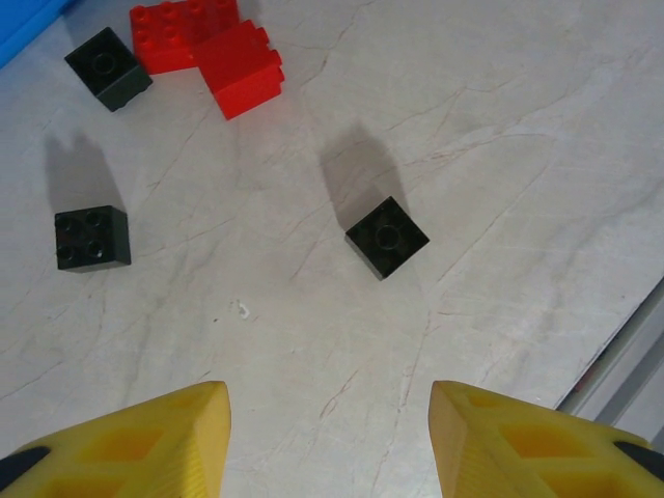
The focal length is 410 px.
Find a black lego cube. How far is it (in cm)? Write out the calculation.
Location: (105, 64)
Endpoints: (88, 87), (131, 52)
Apparent size = √((131 - 88)² + (87 - 52)²) = 55 px
Physical size ≈ 3.1 cm
Distance = focal length · physical size / apparent size = 410 · 3.1 / 55 = 23.1 cm
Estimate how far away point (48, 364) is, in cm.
22.6
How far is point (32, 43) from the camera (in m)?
0.256
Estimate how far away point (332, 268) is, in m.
0.235
